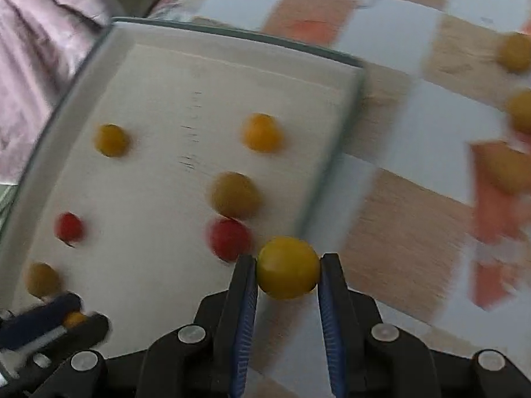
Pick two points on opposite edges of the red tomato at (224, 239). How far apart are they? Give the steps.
True size ~ 2.2 cm
Edge pixels: (210, 249), (245, 226)
Apparent size = sqrt((245 - 210)**2 + (249 - 226)**2) = 42 px
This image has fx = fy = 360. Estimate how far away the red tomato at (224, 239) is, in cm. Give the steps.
Distance from the camera = focal length * true size / apparent size = 360 * 2.2 / 42 = 18.9 cm
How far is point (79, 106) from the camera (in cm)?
25.0
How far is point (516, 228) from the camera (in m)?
0.163
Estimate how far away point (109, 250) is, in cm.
21.6
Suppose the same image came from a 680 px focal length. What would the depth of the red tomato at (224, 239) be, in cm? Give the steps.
Distance from the camera = focal length * true size / apparent size = 680 * 2.2 / 42 = 35.6 cm
